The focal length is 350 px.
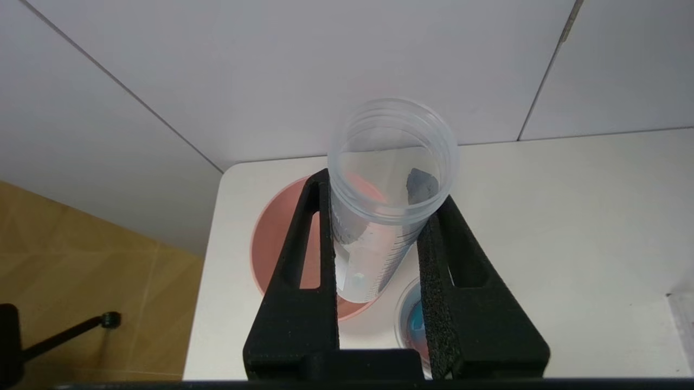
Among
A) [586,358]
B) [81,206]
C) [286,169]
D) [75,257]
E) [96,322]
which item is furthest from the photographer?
[75,257]

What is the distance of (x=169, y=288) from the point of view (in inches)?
52.20

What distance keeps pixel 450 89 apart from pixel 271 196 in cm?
25.9

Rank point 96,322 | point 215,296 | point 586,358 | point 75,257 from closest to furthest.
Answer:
1. point 586,358
2. point 215,296
3. point 96,322
4. point 75,257

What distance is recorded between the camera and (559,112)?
0.36m

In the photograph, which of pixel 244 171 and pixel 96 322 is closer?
pixel 244 171

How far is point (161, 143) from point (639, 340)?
1.799 feet

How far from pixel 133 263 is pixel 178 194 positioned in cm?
103.8

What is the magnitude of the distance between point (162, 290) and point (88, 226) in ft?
1.79

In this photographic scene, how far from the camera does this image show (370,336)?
371 millimetres

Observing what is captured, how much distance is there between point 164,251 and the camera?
1396 millimetres

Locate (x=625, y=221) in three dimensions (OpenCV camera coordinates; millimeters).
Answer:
(292, 30, 358)

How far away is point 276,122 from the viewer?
0.40m

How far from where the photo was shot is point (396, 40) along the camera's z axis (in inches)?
11.21

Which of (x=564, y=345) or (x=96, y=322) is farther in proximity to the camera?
(x=96, y=322)

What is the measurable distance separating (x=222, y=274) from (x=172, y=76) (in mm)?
241

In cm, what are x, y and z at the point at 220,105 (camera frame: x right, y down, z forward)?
(-13.0, -9.2, 36.9)

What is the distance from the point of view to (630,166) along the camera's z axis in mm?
378

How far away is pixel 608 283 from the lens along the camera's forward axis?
0.34 m

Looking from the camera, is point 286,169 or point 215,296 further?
point 286,169

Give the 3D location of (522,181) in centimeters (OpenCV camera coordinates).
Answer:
(20.5, -1.2, 39.8)

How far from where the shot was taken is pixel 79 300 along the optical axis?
1406 millimetres

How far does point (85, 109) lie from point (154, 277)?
117.3 centimetres
